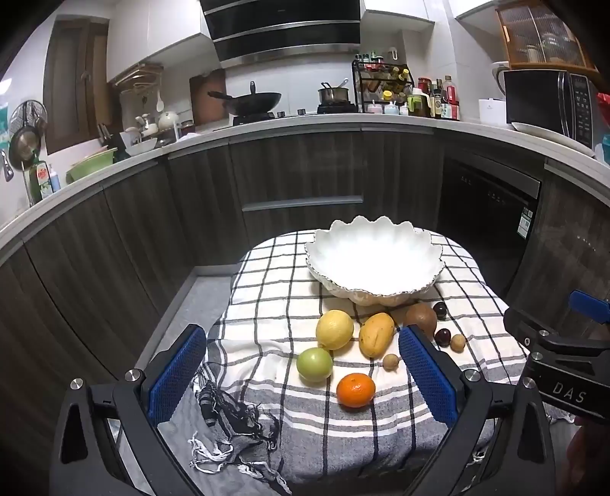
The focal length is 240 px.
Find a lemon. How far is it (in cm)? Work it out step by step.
Position in the image: (335, 326)
Edges: (321, 316), (347, 342)
Size in the image = √((347 − 321)² + (342 − 316)²) = 37 px
Physical size ≈ 5.4 cm
Depth = focal length × physical size ÷ size in the image = 240 × 5.4 ÷ 37 = 35.0 cm
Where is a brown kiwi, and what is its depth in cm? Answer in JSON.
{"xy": [420, 314], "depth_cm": 31.9}
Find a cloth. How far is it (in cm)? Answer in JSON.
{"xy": [304, 438], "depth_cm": 22.2}
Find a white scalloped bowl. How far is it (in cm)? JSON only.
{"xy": [367, 262], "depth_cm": 51.7}
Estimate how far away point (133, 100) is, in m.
1.058
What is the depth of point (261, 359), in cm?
33.3
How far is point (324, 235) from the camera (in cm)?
53.9
